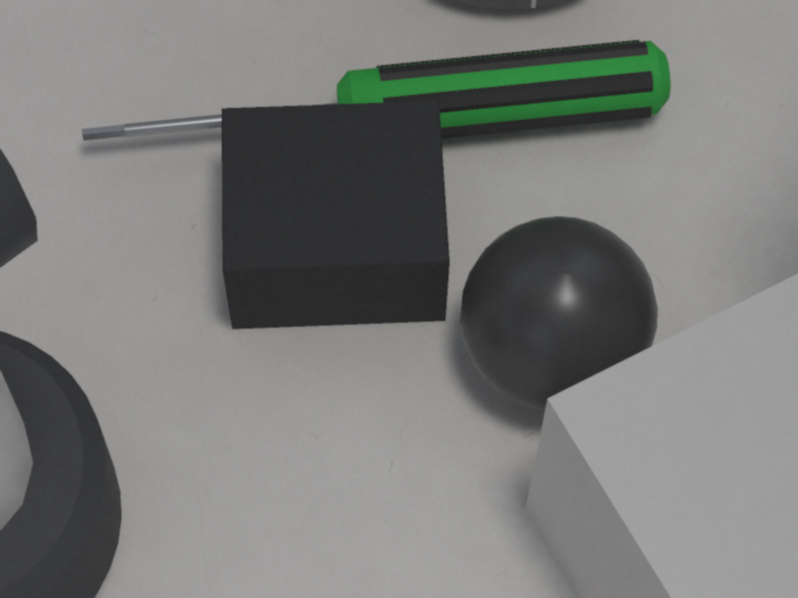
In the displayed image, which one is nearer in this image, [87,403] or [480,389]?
[87,403]

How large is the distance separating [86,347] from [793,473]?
0.545ft

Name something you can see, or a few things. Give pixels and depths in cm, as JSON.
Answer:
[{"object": "screwdriver", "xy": [495, 90], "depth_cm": 44.2}]

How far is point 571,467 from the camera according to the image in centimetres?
36.4

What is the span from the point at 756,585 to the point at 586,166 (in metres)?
0.140

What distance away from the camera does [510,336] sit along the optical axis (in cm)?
39.5

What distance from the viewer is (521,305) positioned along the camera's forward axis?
39.3cm

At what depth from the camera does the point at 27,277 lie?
0.439 metres

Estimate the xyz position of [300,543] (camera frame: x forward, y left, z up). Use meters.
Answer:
(0.411, 0.021, -0.053)

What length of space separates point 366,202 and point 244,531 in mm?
76

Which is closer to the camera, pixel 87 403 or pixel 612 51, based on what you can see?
pixel 87 403

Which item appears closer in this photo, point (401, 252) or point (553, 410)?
point (553, 410)

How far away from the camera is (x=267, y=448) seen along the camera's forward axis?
421mm

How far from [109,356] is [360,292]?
0.060m

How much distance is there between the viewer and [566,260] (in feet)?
1.292

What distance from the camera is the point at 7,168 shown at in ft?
0.901

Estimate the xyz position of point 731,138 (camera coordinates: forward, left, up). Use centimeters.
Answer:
(45.7, -8.0, 3.9)

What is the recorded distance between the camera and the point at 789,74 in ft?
1.527
